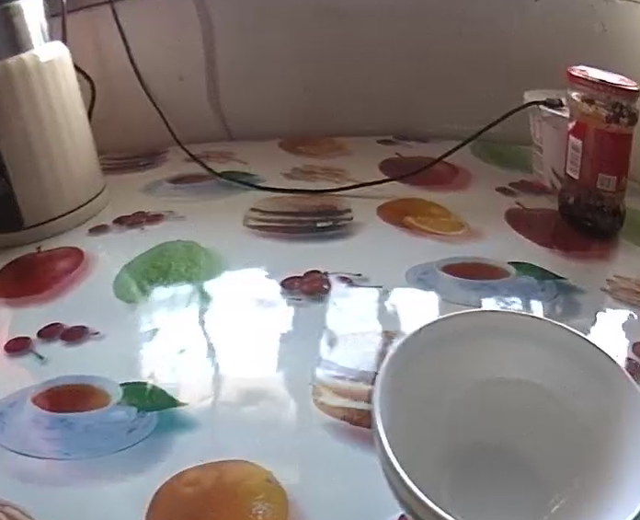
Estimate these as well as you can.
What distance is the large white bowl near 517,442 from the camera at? 0.215m.
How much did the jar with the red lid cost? I can't tell from the photo.
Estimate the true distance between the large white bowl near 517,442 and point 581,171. 0.309m.
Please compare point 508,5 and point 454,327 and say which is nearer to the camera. Point 454,327.
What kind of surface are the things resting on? A shiny surface printed with food and teacups
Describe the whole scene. A white bowl sits at the lower right of a glossy surface covered in pictures of fruit, leaves and cups of tea. A glass jar with a red lid stands at the back right beside a pale container, and a cream ribbed object is at the left edge. A thin dark cable runs across the back in front of a plain wall.
